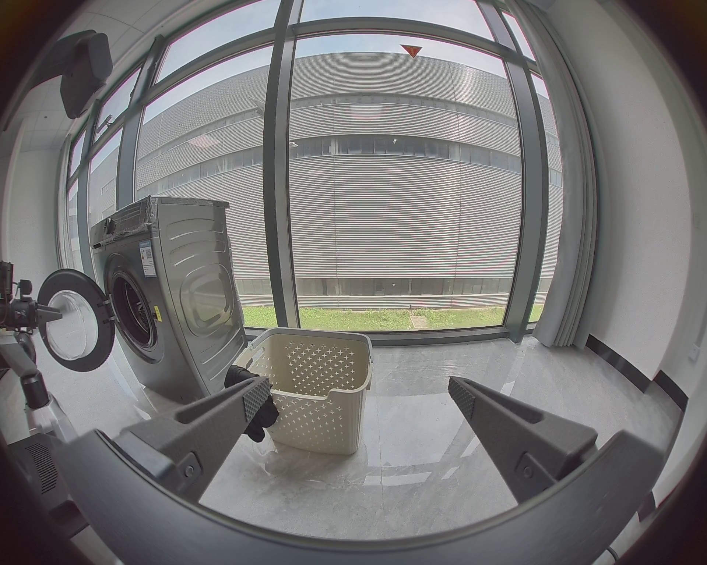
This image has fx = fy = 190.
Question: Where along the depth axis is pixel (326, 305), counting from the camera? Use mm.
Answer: Maybe 1124mm.

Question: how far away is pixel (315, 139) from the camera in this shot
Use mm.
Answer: Somewhere near 843mm.

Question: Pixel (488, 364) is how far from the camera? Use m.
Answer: 0.887m, roughly.

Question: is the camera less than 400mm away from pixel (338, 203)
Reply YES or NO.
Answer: NO

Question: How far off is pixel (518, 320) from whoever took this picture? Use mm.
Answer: Roughly 1006mm from the viewpoint.

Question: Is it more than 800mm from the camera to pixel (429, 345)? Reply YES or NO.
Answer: YES

